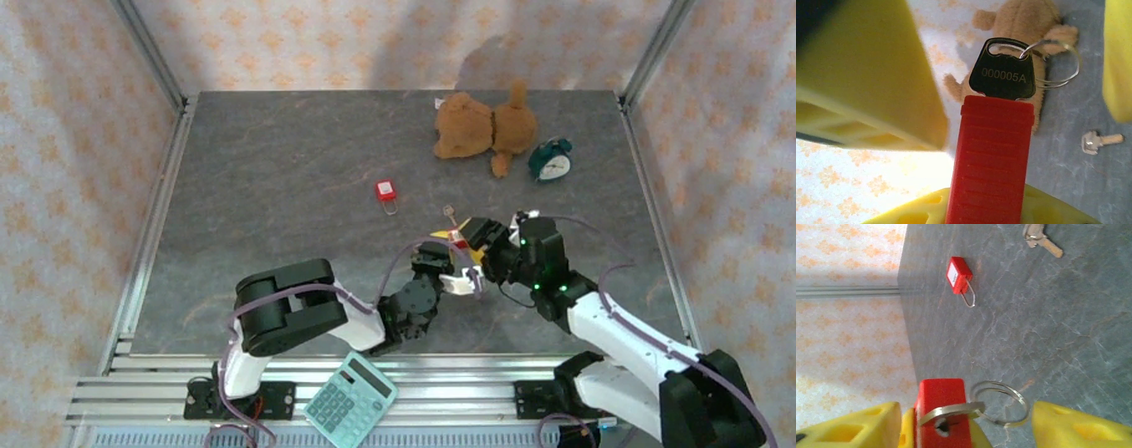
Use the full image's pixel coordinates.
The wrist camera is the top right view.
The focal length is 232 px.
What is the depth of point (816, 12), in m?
0.04
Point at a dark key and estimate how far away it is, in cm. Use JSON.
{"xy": [1002, 77], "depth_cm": 8.4}
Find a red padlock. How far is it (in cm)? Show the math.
Pixel: (989, 172)
Opposite edges: (952, 172), (1025, 183)
Apparent size = √((1025 - 952)² + (183 - 172)²) = 74 px
True size ≈ 1.9 cm
Depth = focal length × true size / apparent size = 232 × 1.9 / 74 = 6.0 cm
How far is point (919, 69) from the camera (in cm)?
7.4
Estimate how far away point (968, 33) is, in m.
0.58
